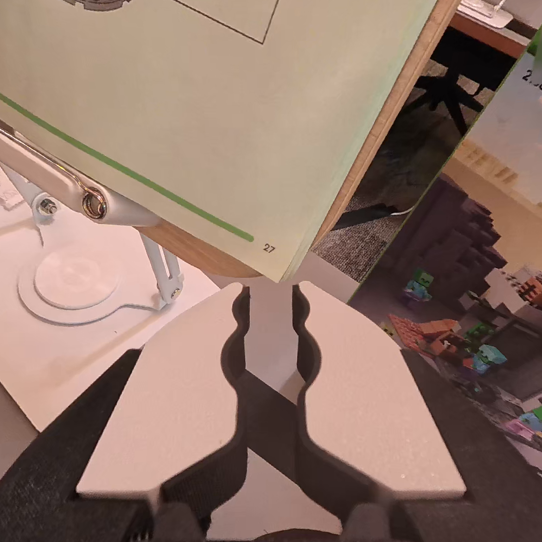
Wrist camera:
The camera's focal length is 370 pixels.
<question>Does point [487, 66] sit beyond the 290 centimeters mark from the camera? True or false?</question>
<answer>false</answer>
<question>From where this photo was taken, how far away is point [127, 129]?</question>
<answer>roughly 13.3 centimeters</answer>
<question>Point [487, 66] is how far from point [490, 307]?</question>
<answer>roughly 133.8 centimeters</answer>
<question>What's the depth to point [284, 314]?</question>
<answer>roughly 33.1 centimeters</answer>
